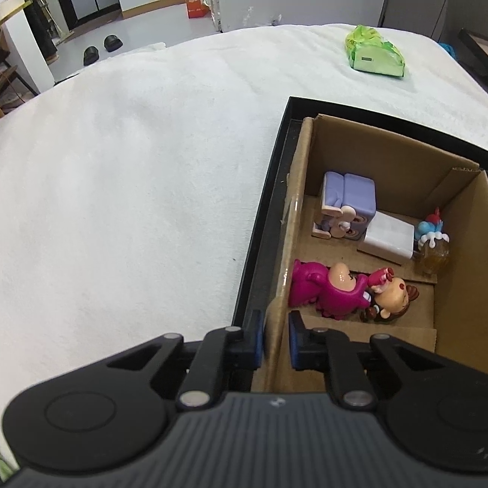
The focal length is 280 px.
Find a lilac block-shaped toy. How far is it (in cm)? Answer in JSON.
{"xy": [345, 212], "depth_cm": 21.1}
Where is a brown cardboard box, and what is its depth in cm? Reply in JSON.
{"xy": [458, 317], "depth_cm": 18.9}
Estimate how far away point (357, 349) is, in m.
0.094
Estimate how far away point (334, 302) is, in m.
0.203
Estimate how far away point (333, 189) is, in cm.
21.6
